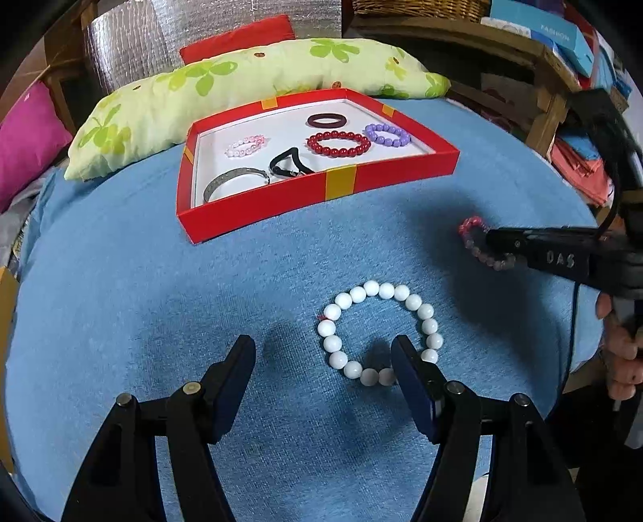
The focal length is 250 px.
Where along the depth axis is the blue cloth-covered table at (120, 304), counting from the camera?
150 millimetres.
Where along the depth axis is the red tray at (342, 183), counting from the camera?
185 millimetres.
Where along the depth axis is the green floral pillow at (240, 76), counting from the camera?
281 millimetres.
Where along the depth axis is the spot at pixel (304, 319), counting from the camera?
141 millimetres.
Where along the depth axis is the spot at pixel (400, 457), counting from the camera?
101 millimetres.
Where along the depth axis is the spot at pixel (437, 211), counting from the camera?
186 millimetres.
